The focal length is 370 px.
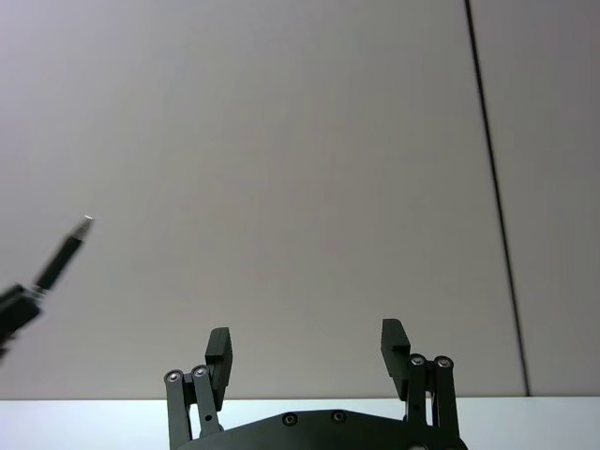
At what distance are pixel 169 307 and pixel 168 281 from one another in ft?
0.134

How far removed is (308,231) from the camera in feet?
1.281

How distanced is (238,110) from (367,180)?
5.75 inches

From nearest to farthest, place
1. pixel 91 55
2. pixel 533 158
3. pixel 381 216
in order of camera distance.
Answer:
1. pixel 533 158
2. pixel 381 216
3. pixel 91 55

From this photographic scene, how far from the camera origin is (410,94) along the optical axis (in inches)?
12.30

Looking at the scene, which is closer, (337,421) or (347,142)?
(337,421)

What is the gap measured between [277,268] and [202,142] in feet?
0.525

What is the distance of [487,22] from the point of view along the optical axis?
0.278 metres

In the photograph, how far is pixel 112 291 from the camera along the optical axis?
0.526 m

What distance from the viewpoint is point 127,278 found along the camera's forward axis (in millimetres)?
507

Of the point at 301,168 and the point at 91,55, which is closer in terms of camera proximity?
the point at 301,168

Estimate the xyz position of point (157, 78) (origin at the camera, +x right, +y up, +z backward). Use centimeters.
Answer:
(-14.8, 15.5, -38.5)

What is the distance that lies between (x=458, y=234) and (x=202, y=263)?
291mm

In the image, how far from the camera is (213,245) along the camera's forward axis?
0.438 metres

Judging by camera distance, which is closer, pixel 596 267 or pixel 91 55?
pixel 596 267

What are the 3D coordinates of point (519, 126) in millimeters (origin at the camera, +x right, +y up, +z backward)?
(179, 80, -295)

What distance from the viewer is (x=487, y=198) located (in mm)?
322

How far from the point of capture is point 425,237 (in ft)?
1.157

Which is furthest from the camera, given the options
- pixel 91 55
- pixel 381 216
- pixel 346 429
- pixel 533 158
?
pixel 91 55

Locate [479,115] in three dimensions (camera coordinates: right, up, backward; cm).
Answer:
(14.9, 9.0, -30.1)

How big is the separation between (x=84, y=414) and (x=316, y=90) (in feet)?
2.000

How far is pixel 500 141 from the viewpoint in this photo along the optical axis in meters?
0.303

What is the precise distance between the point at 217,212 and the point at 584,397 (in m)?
0.420
